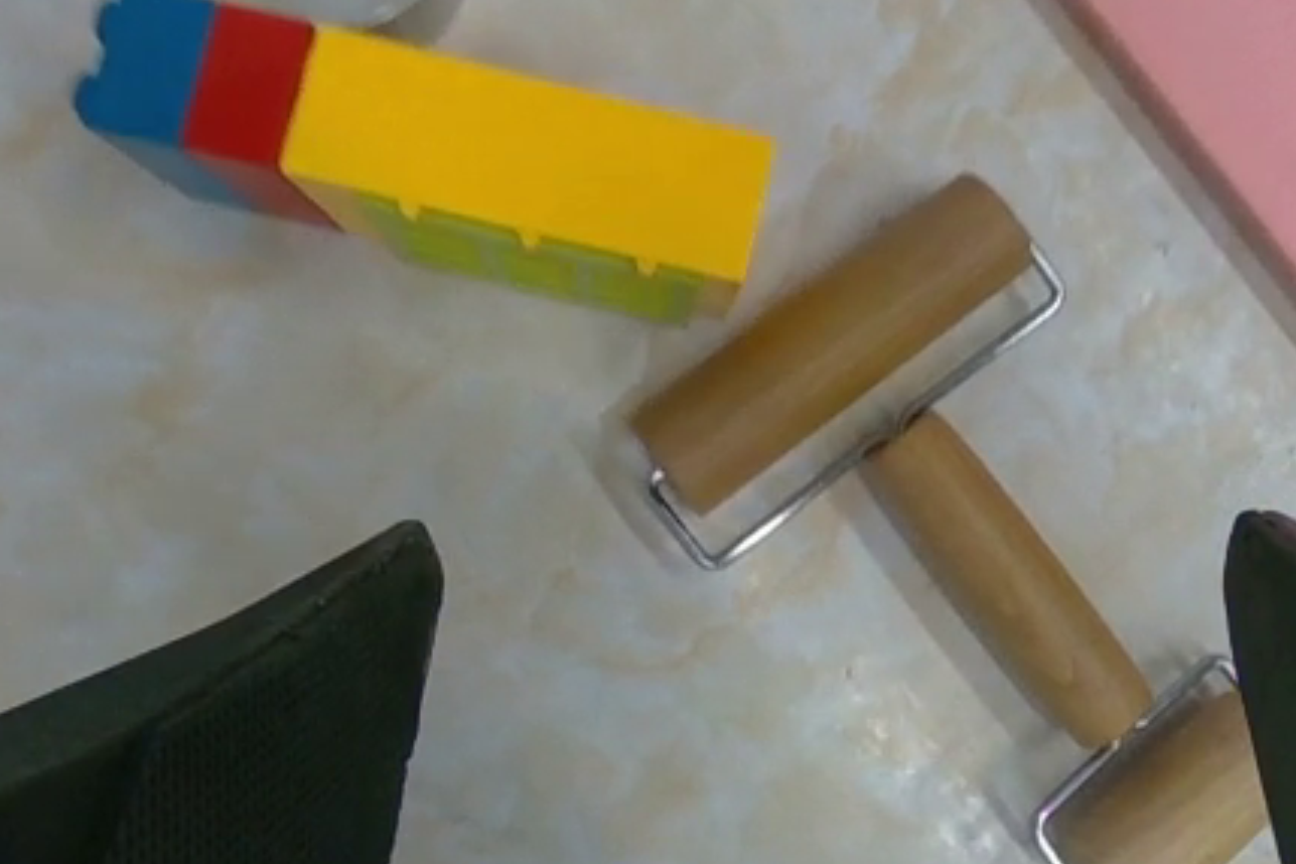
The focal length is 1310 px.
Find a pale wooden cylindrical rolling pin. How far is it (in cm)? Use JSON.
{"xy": [832, 339], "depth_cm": 31.1}
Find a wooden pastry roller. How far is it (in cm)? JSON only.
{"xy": [1143, 823], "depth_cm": 30.7}
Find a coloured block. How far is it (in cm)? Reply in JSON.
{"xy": [261, 43], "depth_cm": 26.2}
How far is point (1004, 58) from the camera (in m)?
0.352
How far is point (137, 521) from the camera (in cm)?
31.0
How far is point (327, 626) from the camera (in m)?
0.116
